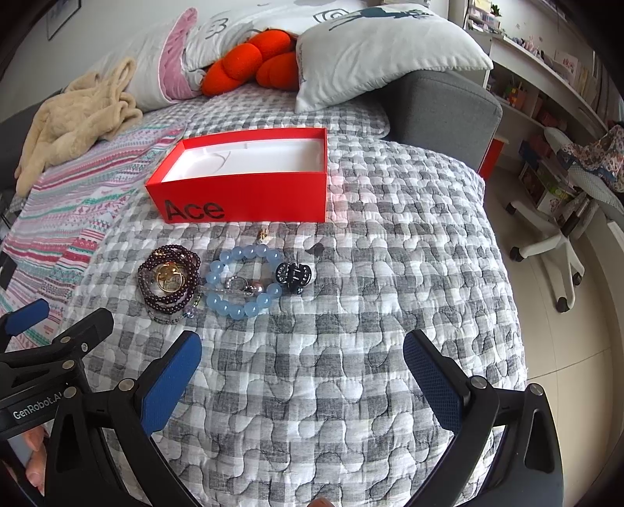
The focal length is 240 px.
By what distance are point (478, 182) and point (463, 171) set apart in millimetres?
67

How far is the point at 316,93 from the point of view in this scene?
37.9 cm

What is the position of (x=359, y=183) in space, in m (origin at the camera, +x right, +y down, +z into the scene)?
(0.064, -0.092, 0.263)

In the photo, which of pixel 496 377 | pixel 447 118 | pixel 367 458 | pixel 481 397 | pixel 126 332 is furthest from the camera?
pixel 447 118

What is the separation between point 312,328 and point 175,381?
109 mm

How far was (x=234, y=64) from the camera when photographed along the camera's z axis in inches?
19.57

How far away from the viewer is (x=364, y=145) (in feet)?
1.040

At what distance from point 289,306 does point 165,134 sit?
51.5 cm

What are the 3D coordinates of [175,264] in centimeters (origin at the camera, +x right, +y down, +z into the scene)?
(-12.2, 0.1, 20.2)

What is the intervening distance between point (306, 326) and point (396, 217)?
0.473 ft

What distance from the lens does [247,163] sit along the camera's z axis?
234mm

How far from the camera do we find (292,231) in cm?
22.3

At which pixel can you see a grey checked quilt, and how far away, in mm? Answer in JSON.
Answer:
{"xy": [351, 273], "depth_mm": 194}

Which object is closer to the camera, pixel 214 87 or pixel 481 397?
pixel 481 397

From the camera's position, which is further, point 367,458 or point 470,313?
point 470,313

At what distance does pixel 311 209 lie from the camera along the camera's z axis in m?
0.215

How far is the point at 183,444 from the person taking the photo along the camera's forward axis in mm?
115

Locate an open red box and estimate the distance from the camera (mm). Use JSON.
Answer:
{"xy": [242, 183], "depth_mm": 192}

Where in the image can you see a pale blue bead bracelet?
(244, 281)

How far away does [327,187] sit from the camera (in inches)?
10.32
